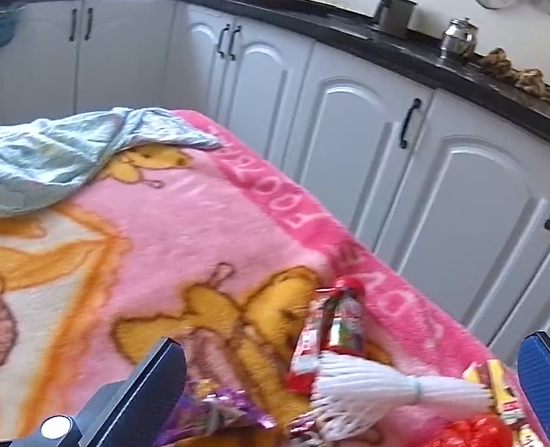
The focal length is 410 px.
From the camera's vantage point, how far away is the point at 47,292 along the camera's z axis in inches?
12.70

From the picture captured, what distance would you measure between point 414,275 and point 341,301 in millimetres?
724

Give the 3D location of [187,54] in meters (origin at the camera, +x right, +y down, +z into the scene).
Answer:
(-0.374, -0.680, 1.543)

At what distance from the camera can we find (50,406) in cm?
23.7

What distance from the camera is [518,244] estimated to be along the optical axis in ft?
2.534

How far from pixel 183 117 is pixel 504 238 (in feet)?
2.320

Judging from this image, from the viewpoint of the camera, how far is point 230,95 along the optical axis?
1.405 metres

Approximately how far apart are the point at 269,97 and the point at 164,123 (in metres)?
0.649

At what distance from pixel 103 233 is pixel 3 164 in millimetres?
177

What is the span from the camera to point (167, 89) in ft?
5.639

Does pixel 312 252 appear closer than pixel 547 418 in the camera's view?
No

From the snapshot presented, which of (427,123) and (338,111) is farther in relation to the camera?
(338,111)

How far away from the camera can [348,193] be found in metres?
1.111

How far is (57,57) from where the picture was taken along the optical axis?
51.96 inches

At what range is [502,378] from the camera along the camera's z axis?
287 mm

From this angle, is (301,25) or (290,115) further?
(290,115)

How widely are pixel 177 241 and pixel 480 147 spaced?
0.680 meters

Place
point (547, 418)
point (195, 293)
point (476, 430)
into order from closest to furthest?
point (547, 418) → point (476, 430) → point (195, 293)

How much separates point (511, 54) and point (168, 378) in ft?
4.730

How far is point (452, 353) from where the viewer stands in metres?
0.351

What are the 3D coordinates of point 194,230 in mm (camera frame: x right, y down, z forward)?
(-88, 8, 441)

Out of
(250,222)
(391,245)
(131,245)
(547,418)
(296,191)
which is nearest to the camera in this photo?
(547,418)

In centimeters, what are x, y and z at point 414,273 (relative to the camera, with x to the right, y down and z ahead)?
(35.6, 12.9, 100.5)
